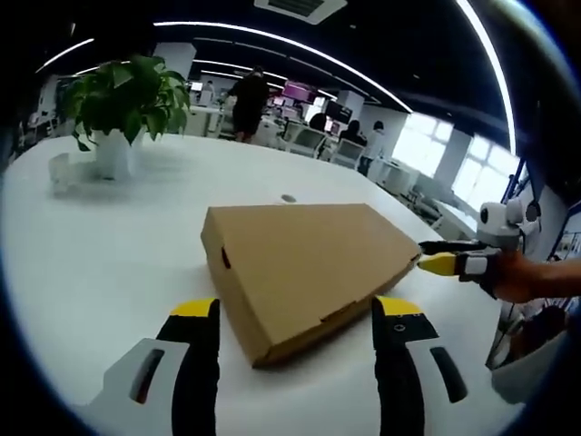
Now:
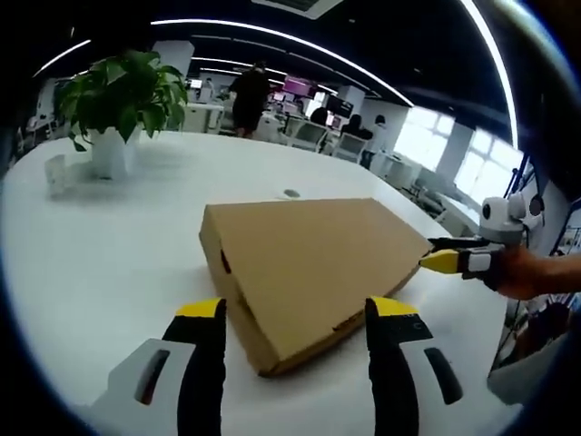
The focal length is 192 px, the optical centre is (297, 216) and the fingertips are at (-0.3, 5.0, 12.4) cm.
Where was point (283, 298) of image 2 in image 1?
[278, 289]
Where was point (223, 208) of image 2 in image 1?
[225, 210]
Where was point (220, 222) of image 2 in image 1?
[221, 224]
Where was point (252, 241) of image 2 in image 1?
[251, 240]
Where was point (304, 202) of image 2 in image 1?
[301, 206]
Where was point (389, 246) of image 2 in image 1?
[379, 248]
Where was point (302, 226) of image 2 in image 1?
[297, 228]
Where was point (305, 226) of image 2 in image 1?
[299, 228]
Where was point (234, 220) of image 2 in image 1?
[236, 222]
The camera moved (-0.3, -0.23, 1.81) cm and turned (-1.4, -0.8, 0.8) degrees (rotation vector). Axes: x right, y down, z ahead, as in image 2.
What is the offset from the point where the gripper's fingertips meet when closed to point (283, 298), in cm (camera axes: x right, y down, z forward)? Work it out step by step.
Match in image 1: (278, 289)
Lens distortion: small
Without the rotation = (278, 289) rotated by (1.4, 0.8, -0.8) degrees = (282, 284)
Disparity in y = 284 - 298 = -14 px
Pixels from centre = 284 - 216 = 68 px
Depth = (focal length * move down - pixels from centre * move ahead) / disparity = (192 * (-0.23) - 68 * 1.81) / (-14) = (-44.16 - 123.08) / (-14) = -167.24 / (-14) = 11.9 cm
Right of the camera ≈ -0.9 cm
Down from the camera ≈ 5.4 cm
From the fingertips = (right, down, depth) - fingertips = (-0.9, 5.4, 11.9) - (-0.3, 5.0, 12.4) = (-0.6, 0.4, -0.5) cm
Between the fingers? yes
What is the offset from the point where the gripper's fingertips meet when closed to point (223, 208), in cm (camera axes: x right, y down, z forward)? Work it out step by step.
Match in image 1: (225, 210)
Lens distortion: small
Without the rotation = (225, 210) rotated by (1.4, 0.8, -0.8) degrees = (228, 206)
Disparity in x = 228 - 223 = 5 px, too small to triangulate
Estimated depth ≈ 16.9 cm
Right of the camera ≈ -6.9 cm
Down from the camera ≈ -0.7 cm
From the fingertips = (right, down, depth) - fingertips = (-6.9, -0.7, 16.9) - (-0.3, 5.0, 12.4) = (-6.6, -5.7, 4.5) cm
Between the fingers? no
